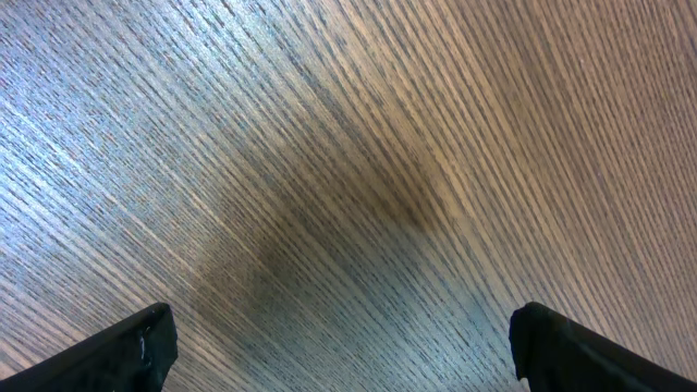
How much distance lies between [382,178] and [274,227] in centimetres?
3.6

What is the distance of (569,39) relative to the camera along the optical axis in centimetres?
10.8

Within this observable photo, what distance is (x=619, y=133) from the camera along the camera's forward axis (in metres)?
0.119

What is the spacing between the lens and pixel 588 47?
0.110 m

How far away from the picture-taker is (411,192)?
11.1 centimetres

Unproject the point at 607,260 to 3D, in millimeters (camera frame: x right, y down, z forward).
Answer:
(96, 24, 131)

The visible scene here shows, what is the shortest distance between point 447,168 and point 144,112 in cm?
8.8

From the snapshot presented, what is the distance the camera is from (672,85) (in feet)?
0.387

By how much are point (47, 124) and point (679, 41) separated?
18.9 cm

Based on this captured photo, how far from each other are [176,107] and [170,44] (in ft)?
0.052

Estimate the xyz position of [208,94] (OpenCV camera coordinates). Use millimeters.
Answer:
(-38, -28, 94)

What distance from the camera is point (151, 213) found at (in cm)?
9.9

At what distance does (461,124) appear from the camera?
0.109 meters

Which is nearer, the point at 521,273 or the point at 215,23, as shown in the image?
the point at 215,23

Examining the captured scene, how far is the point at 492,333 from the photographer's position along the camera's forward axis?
0.130 metres

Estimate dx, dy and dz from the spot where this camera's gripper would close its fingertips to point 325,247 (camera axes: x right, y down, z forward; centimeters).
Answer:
(-0.7, -1.8, 1.5)

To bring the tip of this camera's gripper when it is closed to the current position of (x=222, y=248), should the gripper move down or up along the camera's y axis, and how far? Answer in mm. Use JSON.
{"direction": "up", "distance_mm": 18}

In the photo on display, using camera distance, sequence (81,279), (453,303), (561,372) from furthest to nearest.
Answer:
(453,303) > (81,279) > (561,372)

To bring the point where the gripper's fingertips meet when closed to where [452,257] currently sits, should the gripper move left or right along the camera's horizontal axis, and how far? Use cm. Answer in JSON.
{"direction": "right", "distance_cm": 3.5}

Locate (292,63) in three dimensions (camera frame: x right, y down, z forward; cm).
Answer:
(-1.6, -3.6, 9.6)

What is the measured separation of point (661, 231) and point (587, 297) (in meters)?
0.037

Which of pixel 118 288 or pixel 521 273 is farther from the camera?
pixel 521 273

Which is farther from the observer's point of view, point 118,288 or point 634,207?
point 634,207

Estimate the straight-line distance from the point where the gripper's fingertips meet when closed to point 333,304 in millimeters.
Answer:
21

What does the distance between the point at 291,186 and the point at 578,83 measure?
0.097 m

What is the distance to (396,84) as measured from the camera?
10.2 cm

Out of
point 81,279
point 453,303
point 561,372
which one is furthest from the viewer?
point 453,303
